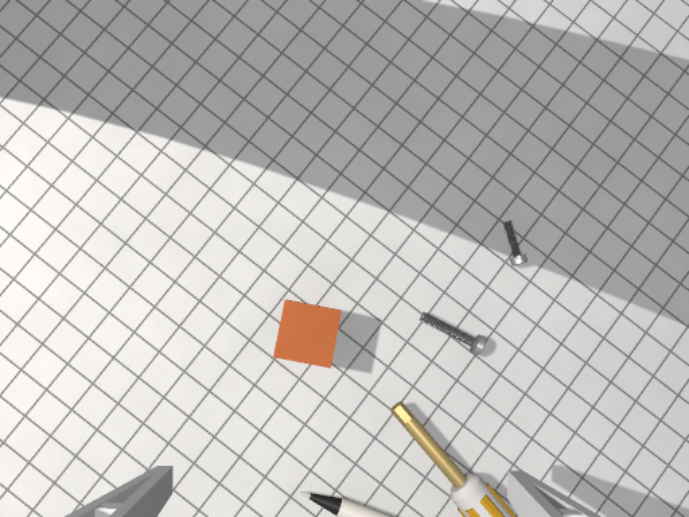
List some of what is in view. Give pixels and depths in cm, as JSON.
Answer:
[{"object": "cube", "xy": [307, 333], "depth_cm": 28.4}, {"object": "bolt", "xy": [455, 333], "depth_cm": 30.9}, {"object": "screwdriver", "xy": [463, 485], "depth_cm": 29.5}]

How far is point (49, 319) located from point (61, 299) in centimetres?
1.3

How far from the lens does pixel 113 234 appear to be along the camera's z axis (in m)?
0.314

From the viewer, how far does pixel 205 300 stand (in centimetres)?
31.3

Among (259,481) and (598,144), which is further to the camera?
(598,144)

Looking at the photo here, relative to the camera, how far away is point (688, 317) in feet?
1.060

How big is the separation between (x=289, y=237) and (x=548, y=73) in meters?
0.182

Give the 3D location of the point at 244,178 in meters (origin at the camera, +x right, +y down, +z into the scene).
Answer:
(-0.058, -0.046, 0.320)

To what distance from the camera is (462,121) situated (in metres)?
0.327

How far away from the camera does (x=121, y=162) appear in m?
0.318

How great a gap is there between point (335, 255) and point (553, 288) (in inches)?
5.01

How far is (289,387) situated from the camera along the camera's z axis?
1.021 ft

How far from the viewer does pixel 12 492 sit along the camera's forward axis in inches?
11.85

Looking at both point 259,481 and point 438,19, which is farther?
point 438,19

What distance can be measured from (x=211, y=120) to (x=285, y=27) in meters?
0.070

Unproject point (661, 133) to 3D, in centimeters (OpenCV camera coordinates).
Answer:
(18.9, -7.4, 33.1)

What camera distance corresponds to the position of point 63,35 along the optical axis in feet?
1.057
